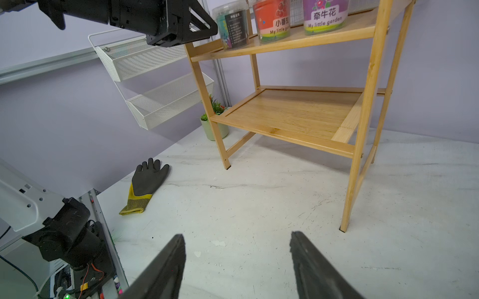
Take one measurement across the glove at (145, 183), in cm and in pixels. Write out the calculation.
Real size ≈ 21.4 cm
Opposite edges: (131, 213), (157, 159)
Apparent size = √((157 − 131)² + (213 − 159)²) = 60 px
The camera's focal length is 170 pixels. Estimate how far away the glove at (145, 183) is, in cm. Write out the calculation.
Distance = focal length × real size / apparent size = 170 × 21.4 / 60 = 60.6 cm
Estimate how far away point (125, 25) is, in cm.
20.9
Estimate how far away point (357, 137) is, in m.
0.215
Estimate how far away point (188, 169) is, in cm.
59.4
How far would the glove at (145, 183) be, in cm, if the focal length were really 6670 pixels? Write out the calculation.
Distance = focal length × real size / apparent size = 6670 × 21.4 / 60 = 2379.0 cm
